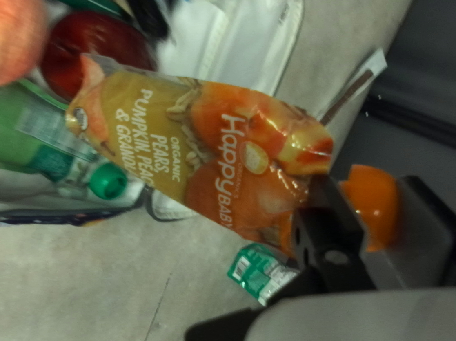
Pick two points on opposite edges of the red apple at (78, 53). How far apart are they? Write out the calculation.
Real size ≈ 7.6 cm
Edges: (40, 68), (138, 31)
Apparent size = √((138 − 40)² + (68 − 31)²) = 105 px
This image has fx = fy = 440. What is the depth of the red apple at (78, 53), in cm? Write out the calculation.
Depth = focal length × real size ÷ apparent size = 440 × 7.6 ÷ 105 = 31.8 cm
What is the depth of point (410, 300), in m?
0.080
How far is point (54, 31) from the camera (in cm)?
30.1
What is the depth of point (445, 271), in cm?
12.2
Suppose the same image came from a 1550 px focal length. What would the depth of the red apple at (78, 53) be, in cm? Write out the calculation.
Depth = focal length × real size ÷ apparent size = 1550 × 7.6 ÷ 105 = 112.2 cm
